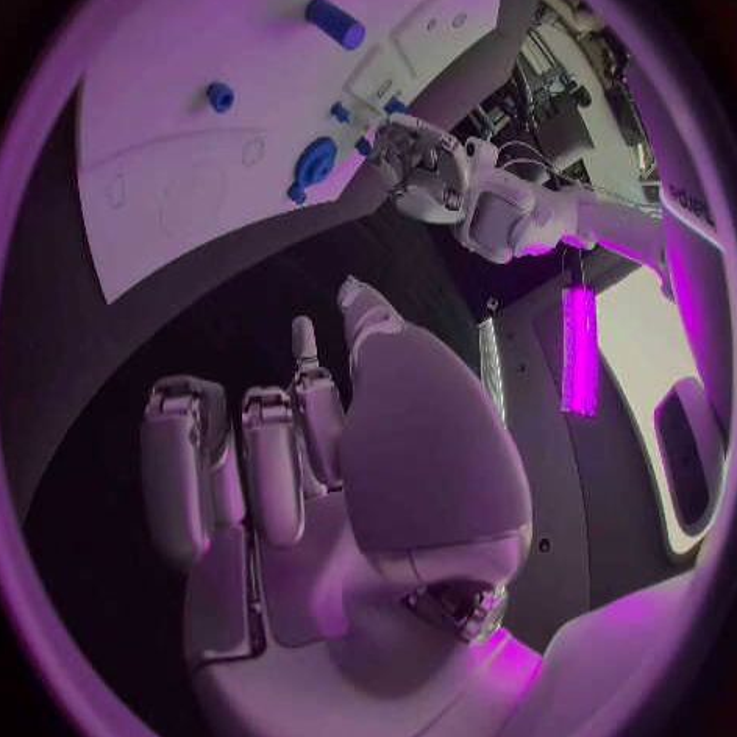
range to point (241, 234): 23.2 cm
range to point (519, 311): 227.3 cm
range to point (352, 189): 41.2 cm
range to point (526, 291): 231.6 cm
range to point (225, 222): 17.3 cm
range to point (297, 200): 23.4 cm
